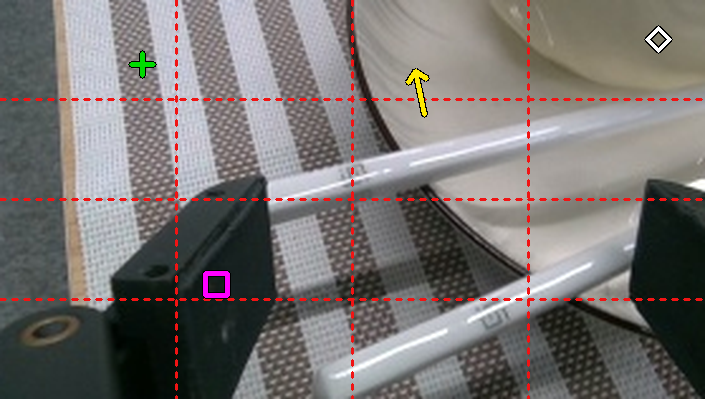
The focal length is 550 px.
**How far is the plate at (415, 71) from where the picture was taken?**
Roughly 158 millimetres.

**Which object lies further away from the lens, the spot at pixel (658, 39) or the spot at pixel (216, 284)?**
The spot at pixel (658, 39).

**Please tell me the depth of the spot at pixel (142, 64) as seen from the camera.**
Roughly 181 millimetres.

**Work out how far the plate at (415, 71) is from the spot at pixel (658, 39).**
Roughly 66 millimetres.

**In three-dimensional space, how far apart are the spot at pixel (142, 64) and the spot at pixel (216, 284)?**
Roughly 125 millimetres.

